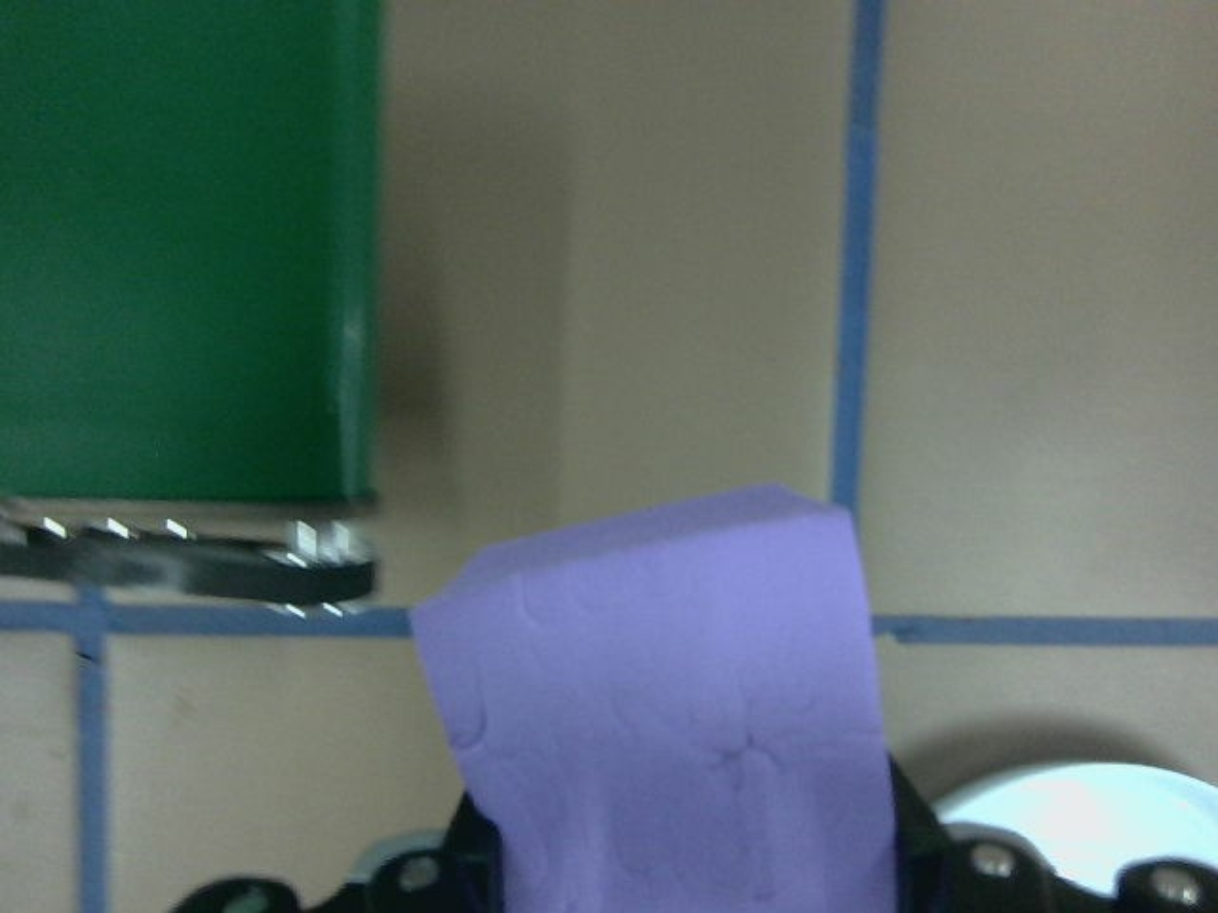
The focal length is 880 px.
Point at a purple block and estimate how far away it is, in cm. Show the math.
Location: (653, 676)
Edge pixels: (454, 748), (878, 692)
Size in the image = sqrt((878 - 454)^2 + (748 - 692)^2) = 428 px
True size ≈ 5.9 cm
Depth = focal length * true size / size in the image = 880 * 5.9 / 428 = 12.1 cm
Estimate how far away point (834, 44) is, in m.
0.28
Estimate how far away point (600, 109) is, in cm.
27.2
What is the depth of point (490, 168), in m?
0.27
